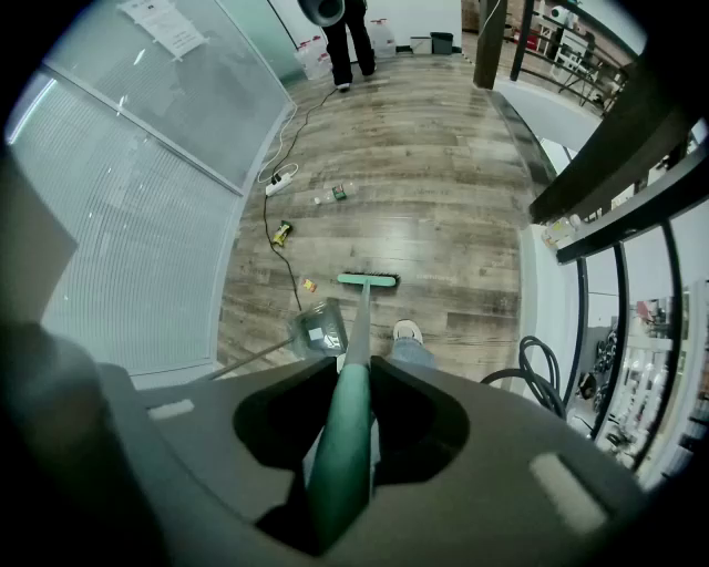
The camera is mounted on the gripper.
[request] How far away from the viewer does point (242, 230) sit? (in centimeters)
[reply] 116.2 cm
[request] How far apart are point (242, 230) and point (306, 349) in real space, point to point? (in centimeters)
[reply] 103.0 cm
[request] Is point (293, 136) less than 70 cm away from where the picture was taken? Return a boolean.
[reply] false
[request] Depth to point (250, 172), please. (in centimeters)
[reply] 121.8 cm
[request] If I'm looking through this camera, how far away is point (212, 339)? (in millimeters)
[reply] 1047 mm
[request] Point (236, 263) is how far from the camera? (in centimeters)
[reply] 111.8 cm
